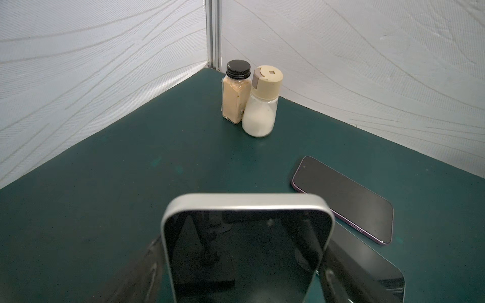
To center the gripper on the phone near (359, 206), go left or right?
right

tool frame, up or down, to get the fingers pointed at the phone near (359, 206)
down

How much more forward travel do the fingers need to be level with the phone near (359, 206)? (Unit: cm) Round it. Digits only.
13

